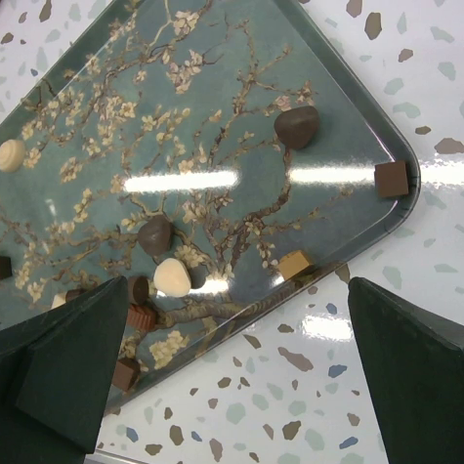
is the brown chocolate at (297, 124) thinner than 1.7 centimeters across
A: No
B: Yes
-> A
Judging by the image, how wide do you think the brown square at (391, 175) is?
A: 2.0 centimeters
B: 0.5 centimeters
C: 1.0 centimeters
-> A
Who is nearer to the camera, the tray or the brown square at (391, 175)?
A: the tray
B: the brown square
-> B
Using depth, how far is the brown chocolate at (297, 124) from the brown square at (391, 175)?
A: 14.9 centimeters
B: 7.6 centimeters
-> B
